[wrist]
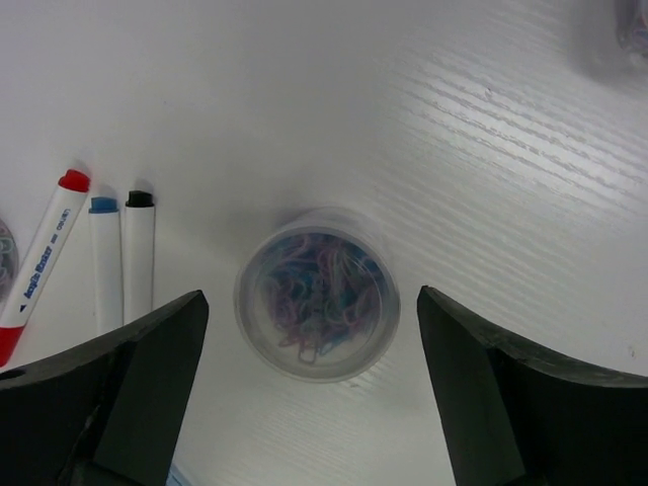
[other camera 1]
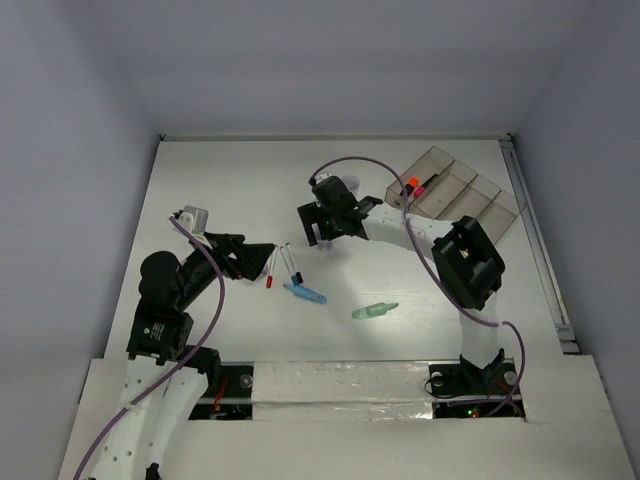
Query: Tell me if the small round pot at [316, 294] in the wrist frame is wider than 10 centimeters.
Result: no
